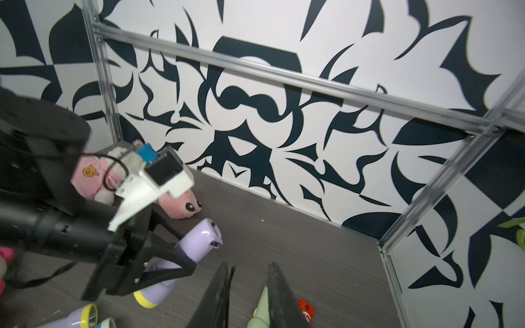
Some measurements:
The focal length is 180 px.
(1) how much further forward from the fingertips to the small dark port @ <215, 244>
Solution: about 110 millimetres
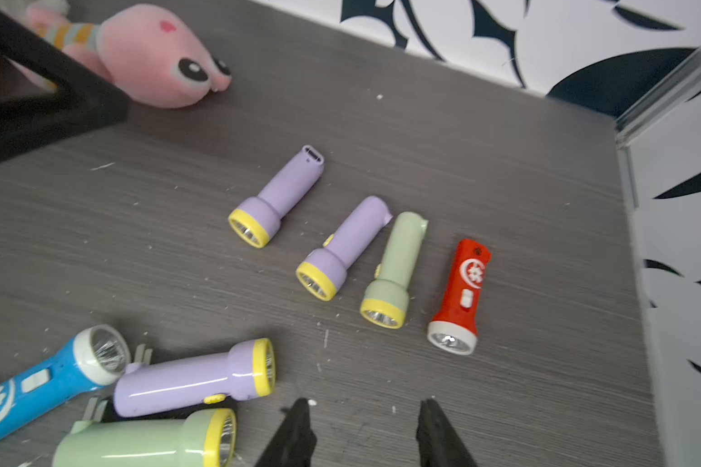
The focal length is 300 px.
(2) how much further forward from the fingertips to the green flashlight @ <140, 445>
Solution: about 78 millimetres
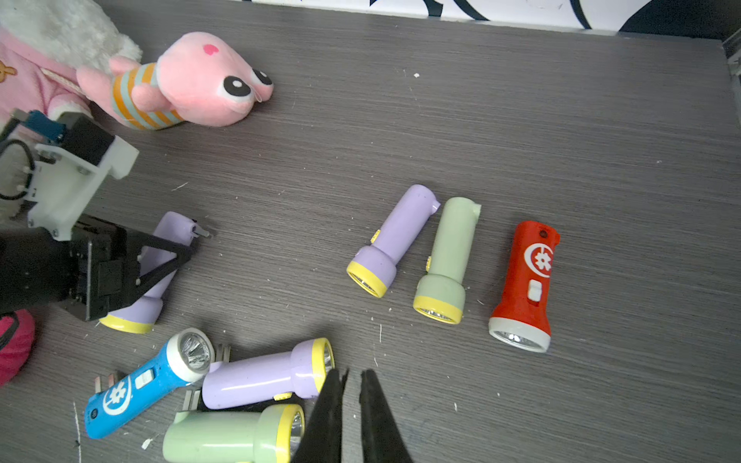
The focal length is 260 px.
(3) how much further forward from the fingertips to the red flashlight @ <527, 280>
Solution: about 134 millimetres
